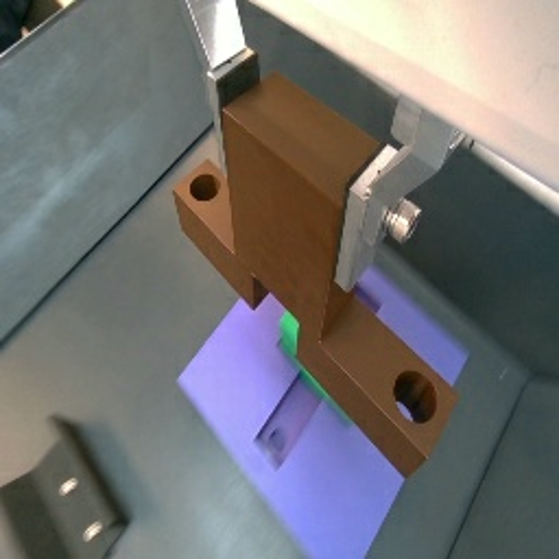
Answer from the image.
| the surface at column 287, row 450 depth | 0.371 metres |
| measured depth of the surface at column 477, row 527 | 0.352 metres |
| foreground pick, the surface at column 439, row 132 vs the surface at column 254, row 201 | The surface at column 439, row 132 |
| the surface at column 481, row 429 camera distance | 0.400 metres |
